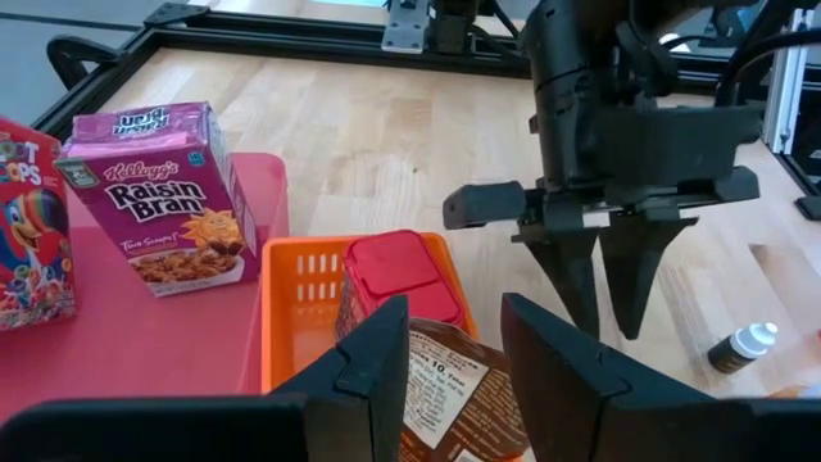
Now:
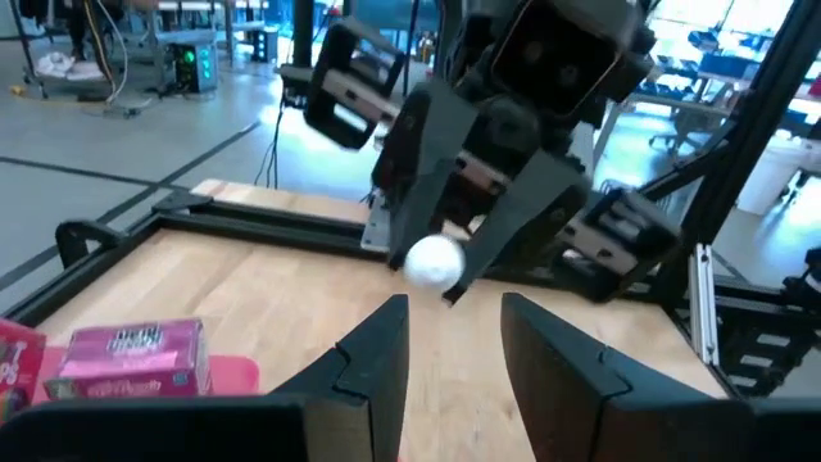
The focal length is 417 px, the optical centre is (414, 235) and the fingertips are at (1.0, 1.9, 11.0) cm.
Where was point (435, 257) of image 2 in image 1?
out of view
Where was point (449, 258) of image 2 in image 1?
out of view
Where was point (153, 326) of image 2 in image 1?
[157, 110]
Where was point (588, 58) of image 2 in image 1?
out of view
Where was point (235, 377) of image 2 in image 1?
[262, 173]
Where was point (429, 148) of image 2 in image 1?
out of view
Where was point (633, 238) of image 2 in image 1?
out of view
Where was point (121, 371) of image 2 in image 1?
[130, 151]
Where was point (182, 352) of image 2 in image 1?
[192, 131]
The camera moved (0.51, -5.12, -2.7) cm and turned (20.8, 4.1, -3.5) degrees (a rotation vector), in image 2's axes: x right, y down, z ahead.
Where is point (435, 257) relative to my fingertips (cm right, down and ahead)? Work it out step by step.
Match in image 1: out of view, so can't triangulate
Estimated depth ≈ 12.5 cm
Right of the camera = (x - centre x) × depth / focal length = (435 - 414) × 12.5 / 417 = 0.6 cm
Down from the camera = (y - centre y) × depth / focal length = (257 - 235) × 12.5 / 417 = 0.7 cm
Offset = (right, down, depth) - fingertips = (0.6, 0.7, 12.5) - (1.0, 1.9, 11.0) = (-0.4, -1.2, 1.5) cm
Would closing now pinch that exact spot? no
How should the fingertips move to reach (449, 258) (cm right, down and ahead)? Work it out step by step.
Match in image 1: out of view, so can't triangulate
Estimated depth ≈ 12.8 cm
Right of the camera = (x - centre x) × depth / focal length = (449 - 414) × 12.8 / 417 = 1.1 cm
Down from the camera = (y - centre y) × depth / focal length = (258 - 235) × 12.8 / 417 = 0.7 cm
Offset = (right, down, depth) - fingertips = (1.1, 0.7, 12.8) - (1.0, 1.9, 11.0) = (0.1, -1.2, 1.8) cm
Would closing now pinch that exact spot? no
